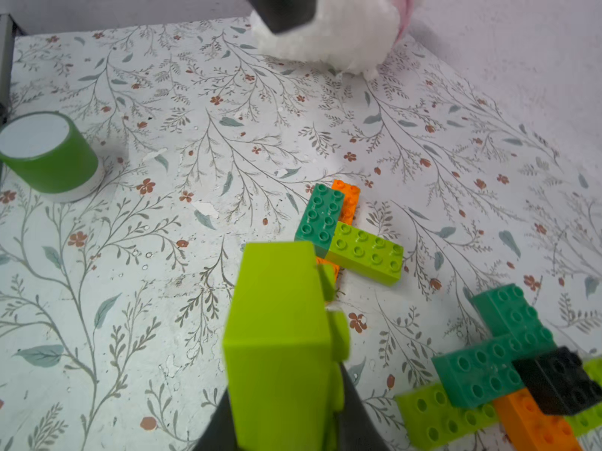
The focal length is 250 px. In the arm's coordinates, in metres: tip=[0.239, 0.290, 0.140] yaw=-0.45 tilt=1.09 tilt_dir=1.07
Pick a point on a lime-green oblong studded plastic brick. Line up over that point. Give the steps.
Lime-green oblong studded plastic brick: pixel (276, 343)
Going straight down, the gripper lands at: (292, 364)
Error right in the image ≈ -0.009 m
Error up in the image ≈ -0.003 m
Image right, in the arm's axes = (cos(yaw), sin(yaw)) = (cos(-0.45), sin(-0.45)) = (0.900, -0.435)
Image up, in the arm's axes = (-sin(yaw), cos(yaw)) = (0.435, 0.900)
Move = error right * image right + error up * image up = -0.009 * (0.900, -0.435) + (-0.003) * (0.435, 0.900) = (-0.009, 0.001) m
Goal = tip + move = (0.239, 0.290) + (-0.009, 0.001) = (0.230, 0.291) m
Length of the move = sqrt((-0.009)^2 + 0.001^2) = 0.009 m
Lined up already (within 0.02 m)? 0.009 < 0.02, so yes
